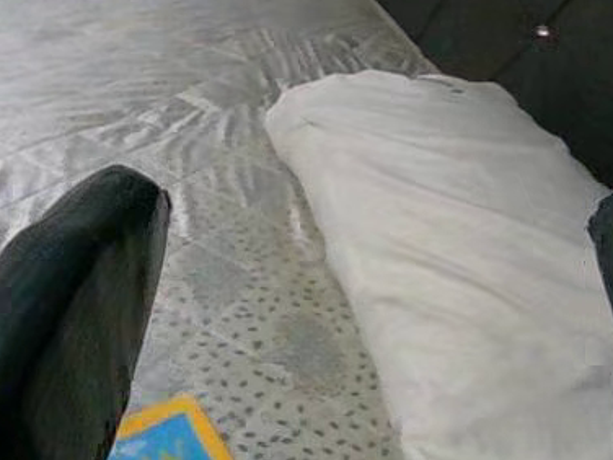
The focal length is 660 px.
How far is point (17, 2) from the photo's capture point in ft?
4.30

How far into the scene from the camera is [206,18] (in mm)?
1335

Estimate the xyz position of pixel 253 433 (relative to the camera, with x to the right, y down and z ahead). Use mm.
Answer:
(-44, 170, 577)

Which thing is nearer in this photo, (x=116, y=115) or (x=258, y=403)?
(x=258, y=403)

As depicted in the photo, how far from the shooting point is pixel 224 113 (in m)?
1.03

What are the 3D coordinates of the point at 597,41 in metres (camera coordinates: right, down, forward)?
(0.379, -0.245, 0.836)

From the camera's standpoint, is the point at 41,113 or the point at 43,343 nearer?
the point at 43,343

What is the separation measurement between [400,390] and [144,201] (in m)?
0.46

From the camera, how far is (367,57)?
4.124ft

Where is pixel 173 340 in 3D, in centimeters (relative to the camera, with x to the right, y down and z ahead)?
(-12.6, 10.4, 64.8)

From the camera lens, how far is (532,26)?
0.96 metres

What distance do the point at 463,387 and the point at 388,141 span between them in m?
0.29

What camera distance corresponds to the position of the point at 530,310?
0.52 meters

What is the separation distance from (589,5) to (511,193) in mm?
394

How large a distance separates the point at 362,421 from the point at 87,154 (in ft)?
1.72

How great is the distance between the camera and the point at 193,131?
97.0 centimetres

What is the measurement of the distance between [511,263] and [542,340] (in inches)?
2.79

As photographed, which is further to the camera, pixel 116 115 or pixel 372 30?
pixel 372 30

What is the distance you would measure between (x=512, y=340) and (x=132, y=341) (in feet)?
1.50

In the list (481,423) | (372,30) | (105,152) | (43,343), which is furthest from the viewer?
(372,30)

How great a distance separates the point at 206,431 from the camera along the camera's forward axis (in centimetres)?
56.4

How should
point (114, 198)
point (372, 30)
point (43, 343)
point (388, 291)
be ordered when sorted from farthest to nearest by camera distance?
point (372, 30), point (388, 291), point (114, 198), point (43, 343)

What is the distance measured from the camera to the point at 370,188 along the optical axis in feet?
2.15
